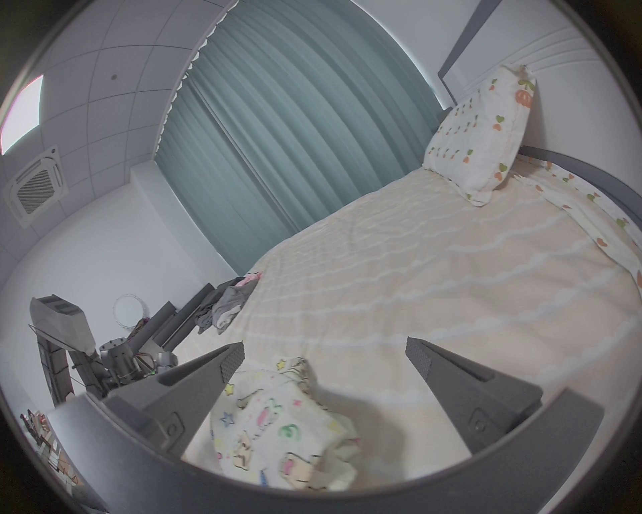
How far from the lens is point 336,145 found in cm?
125.8

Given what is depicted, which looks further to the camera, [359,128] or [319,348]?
[359,128]

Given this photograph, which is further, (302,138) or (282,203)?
(282,203)

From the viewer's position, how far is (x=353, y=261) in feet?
1.586

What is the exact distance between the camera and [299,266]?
2.432 feet

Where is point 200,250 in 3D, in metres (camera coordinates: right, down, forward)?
(-1.906, -0.114, 2.403)

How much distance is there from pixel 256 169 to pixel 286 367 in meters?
1.806

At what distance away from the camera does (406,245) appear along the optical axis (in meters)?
0.383

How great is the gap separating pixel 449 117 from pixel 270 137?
141.4 cm

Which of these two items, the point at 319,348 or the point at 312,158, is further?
the point at 312,158

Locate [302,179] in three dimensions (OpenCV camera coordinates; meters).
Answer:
(-0.168, -0.718, 1.522)

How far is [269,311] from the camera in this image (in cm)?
54.2

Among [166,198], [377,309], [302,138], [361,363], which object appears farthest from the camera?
[166,198]

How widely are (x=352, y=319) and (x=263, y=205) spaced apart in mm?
1783

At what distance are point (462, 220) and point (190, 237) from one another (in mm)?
3112

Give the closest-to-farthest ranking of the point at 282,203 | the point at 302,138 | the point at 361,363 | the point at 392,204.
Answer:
1. the point at 361,363
2. the point at 392,204
3. the point at 302,138
4. the point at 282,203

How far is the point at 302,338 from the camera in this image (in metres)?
0.336

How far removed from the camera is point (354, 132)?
116.0 cm

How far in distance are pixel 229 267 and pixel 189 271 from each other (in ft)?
2.138

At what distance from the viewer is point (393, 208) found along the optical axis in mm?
632

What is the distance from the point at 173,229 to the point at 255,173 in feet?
5.694

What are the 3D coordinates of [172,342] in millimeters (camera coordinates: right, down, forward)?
(-1920, 1097, 1671)

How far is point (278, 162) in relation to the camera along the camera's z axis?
1488 millimetres
